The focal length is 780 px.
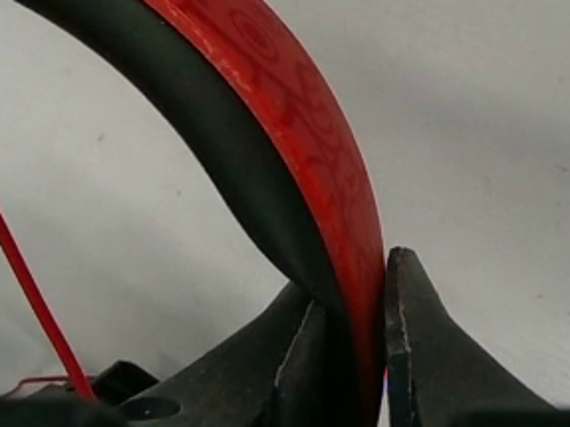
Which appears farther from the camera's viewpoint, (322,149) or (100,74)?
(100,74)

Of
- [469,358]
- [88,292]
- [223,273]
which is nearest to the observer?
[469,358]

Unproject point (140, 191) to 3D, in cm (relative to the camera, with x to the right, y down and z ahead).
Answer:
(-7.8, -1.2, 44.3)

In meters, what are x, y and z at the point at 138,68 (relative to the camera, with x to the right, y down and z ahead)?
(-0.020, -0.020, 0.110)

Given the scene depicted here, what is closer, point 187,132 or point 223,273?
point 187,132

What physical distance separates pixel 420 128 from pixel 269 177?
239 mm

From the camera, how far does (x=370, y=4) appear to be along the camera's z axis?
34.9cm

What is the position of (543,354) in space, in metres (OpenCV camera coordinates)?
(0.105, 0.058, 0.308)

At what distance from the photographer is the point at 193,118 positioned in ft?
0.360

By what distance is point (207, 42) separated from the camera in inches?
4.09

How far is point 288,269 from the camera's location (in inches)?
4.57

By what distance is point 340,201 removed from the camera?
0.113 metres

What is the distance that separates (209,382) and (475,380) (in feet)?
0.095

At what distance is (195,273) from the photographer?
420 mm

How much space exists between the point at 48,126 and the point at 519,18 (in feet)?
0.974

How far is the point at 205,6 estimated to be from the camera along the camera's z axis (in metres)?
0.107

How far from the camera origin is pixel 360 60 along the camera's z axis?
354mm

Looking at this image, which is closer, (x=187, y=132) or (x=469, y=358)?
(x=469, y=358)

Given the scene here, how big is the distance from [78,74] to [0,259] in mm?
133

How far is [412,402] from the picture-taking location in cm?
7.8

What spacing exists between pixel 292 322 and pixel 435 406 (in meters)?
0.034

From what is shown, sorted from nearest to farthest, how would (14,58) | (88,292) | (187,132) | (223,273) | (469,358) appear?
(469,358) → (187,132) → (223,273) → (88,292) → (14,58)

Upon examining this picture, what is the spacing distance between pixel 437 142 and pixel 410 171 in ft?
0.062
